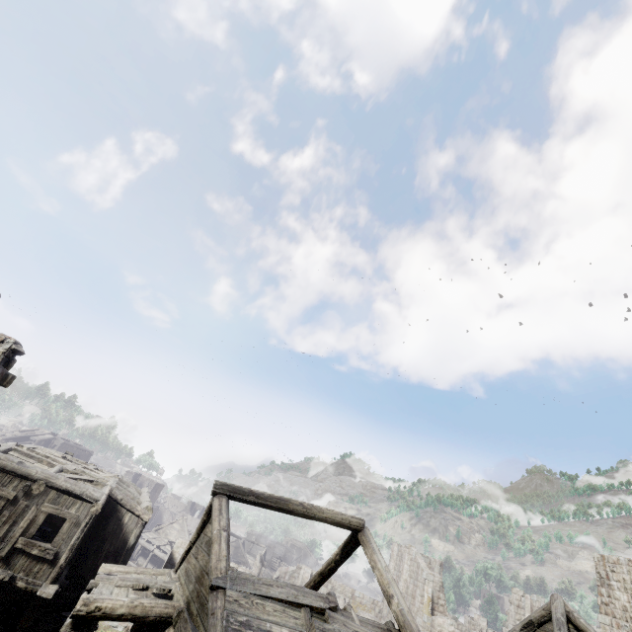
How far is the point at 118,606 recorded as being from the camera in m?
7.55

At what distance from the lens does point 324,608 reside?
6879 mm

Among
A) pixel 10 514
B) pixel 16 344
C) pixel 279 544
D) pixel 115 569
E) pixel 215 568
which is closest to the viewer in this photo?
pixel 215 568

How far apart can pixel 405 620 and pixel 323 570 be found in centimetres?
443

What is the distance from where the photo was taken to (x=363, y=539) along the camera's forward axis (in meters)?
9.96

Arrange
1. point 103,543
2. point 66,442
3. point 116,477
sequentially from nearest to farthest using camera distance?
point 103,543
point 116,477
point 66,442

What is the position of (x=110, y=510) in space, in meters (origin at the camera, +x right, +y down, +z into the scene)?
(-9.67, 9.11, 14.84)

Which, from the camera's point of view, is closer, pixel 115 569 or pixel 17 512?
pixel 115 569

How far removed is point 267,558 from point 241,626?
77097 mm

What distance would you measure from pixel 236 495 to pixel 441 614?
31.2 meters

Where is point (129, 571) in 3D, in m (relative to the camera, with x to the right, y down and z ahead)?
(-6.55, 8.98, 11.12)

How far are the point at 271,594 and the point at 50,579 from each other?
10.7 meters

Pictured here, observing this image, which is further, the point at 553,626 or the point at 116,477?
the point at 116,477

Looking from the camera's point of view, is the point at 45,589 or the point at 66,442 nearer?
the point at 45,589

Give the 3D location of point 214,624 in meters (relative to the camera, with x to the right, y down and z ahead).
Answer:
(-1.80, 5.50, 5.63)

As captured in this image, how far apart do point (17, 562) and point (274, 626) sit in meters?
11.6

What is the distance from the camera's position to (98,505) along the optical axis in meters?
12.9

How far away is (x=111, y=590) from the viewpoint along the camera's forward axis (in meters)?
8.77

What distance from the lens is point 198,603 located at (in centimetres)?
704

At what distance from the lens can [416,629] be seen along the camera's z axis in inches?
286

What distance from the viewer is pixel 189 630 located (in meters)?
6.51

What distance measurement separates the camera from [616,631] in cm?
1664

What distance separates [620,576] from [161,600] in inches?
938
